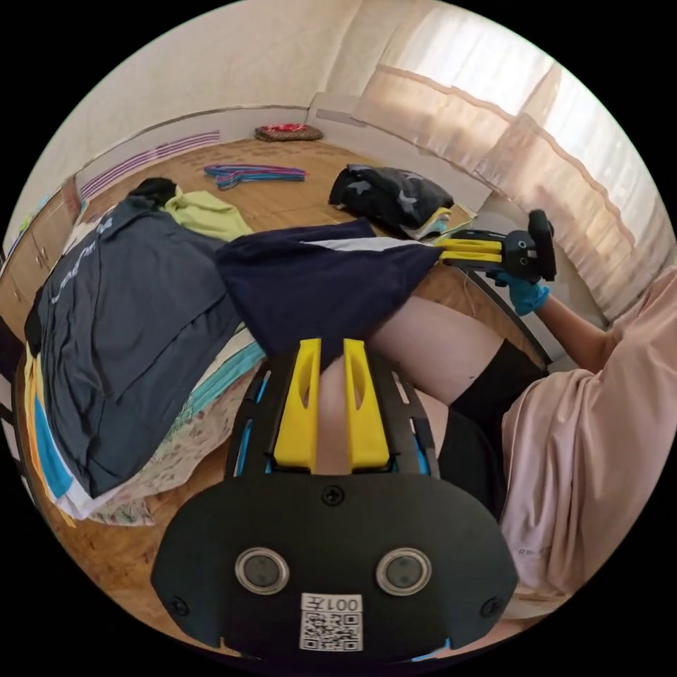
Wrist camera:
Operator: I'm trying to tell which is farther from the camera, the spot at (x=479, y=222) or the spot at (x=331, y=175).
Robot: The spot at (x=479, y=222).
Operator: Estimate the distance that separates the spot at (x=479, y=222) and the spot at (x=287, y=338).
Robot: 169.0cm.
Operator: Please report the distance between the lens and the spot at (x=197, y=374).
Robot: 21.1cm.
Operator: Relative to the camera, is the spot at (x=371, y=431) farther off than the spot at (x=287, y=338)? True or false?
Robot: False.
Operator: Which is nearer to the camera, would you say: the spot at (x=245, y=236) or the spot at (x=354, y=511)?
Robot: The spot at (x=354, y=511).
